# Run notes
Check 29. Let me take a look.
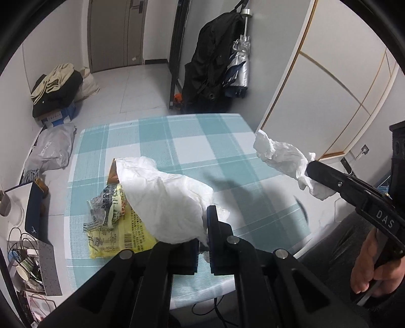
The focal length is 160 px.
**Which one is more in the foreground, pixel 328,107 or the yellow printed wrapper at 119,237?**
the yellow printed wrapper at 119,237

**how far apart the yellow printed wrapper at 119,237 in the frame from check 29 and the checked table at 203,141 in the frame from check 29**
24.6 centimeters

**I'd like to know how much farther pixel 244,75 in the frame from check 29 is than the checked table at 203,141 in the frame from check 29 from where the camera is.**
6.4 centimeters

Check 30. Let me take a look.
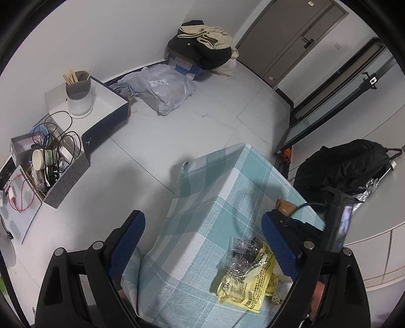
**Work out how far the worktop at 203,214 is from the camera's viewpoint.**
23.1 centimeters

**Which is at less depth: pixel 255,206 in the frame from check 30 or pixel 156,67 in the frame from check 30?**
pixel 255,206 in the frame from check 30

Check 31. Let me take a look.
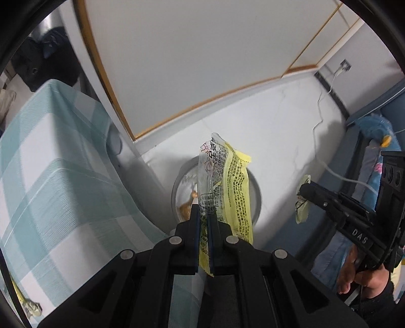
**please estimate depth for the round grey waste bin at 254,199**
33.7 centimeters

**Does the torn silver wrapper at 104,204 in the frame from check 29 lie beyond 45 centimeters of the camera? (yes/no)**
no

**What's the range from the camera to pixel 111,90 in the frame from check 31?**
21.4 centimeters

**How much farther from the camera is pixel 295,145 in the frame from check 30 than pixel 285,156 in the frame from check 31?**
46.7 centimeters

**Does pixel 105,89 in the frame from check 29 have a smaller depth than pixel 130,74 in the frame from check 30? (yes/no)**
no

